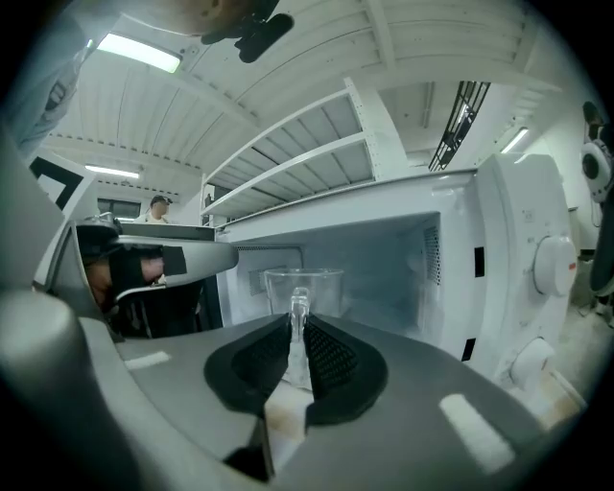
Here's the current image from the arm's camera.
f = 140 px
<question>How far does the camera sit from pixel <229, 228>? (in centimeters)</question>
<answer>21.7 centimeters</answer>
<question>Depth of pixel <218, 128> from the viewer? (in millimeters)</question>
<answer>1707 millimeters</answer>
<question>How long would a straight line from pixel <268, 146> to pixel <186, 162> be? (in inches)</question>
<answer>101.2 inches</answer>
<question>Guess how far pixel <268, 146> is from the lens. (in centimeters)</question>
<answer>115.4 centimeters</answer>
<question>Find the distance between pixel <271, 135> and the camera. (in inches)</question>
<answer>40.3 inches</answer>
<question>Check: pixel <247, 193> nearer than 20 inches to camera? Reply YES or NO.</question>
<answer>NO</answer>
